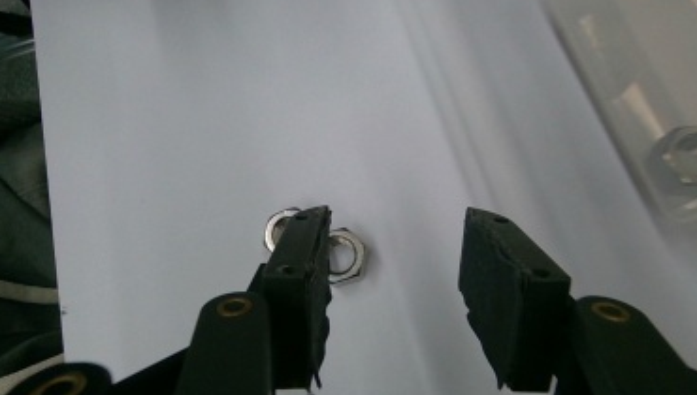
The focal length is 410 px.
Estimate the camera's range to the nut @ (x=696, y=157).
Options: 9.3 cm | 16.4 cm | 5.3 cm | 3.0 cm
Answer: 16.4 cm
Can you tell how far the spot at pixel (x=679, y=333) is from the camera?
Options: 25.5 cm | 14.5 cm
Answer: 14.5 cm
Out of the spot at pixel (x=436, y=96) and the spot at pixel (x=36, y=322), which one is the farther away?
Options: the spot at pixel (x=436, y=96) | the spot at pixel (x=36, y=322)
Answer: the spot at pixel (x=36, y=322)
Depth to the spot at pixel (x=279, y=14), please.
Options: 21.4 cm | 10.8 cm
Answer: 21.4 cm
Say how far the nut @ (x=696, y=157) is from the spot at pixel (x=507, y=245).
Options: 1.4 cm | 6.6 cm | 3.1 cm | 14.0 cm
Answer: 14.0 cm
What distance separates the spot at pixel (x=443, y=34) from the camera?
Options: 19.7 cm | 10.4 cm
Answer: 19.7 cm
From the camera, how far is the spot at pixel (x=507, y=245)?
Options: 8.1 cm | 5.0 cm | 13.0 cm
Answer: 8.1 cm
